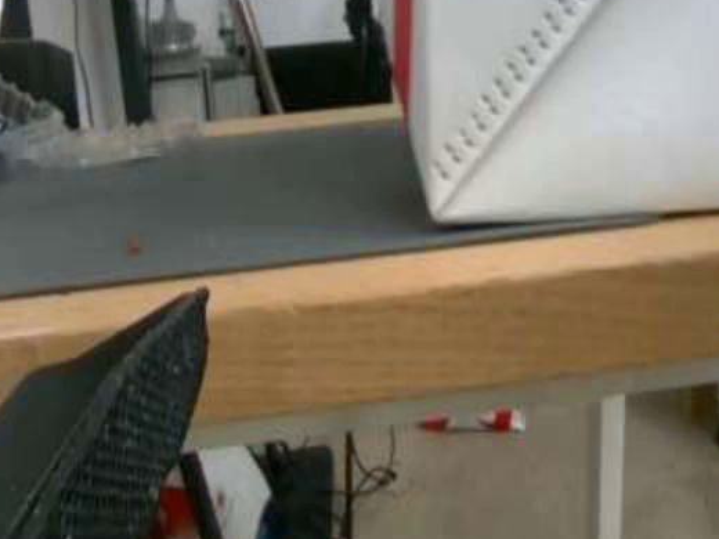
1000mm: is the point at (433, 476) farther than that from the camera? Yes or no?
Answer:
Yes.
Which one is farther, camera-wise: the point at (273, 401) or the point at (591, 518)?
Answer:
The point at (591, 518).
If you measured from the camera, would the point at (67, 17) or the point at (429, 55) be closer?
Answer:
The point at (429, 55).
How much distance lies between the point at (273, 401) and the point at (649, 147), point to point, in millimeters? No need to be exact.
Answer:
118mm.
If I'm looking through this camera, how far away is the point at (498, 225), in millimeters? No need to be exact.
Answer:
193mm.
